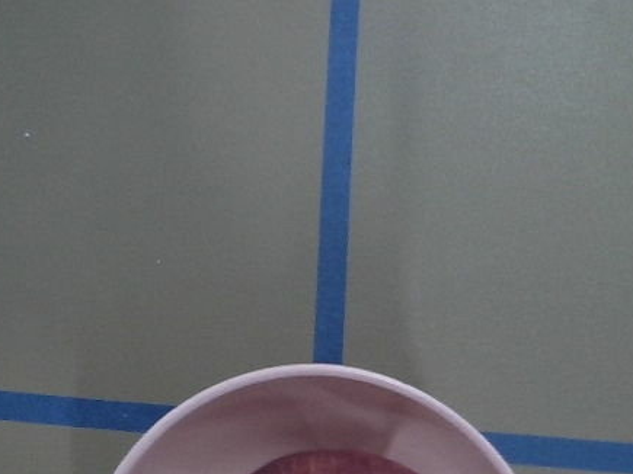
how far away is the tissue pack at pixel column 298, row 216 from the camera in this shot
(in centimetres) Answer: No tissue pack in view, so I can't say.
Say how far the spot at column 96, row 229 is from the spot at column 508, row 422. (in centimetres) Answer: ~15.5 centimetres
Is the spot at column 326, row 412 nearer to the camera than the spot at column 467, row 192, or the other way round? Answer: the spot at column 326, row 412
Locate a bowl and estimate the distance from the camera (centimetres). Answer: column 312, row 378, 19.5 centimetres
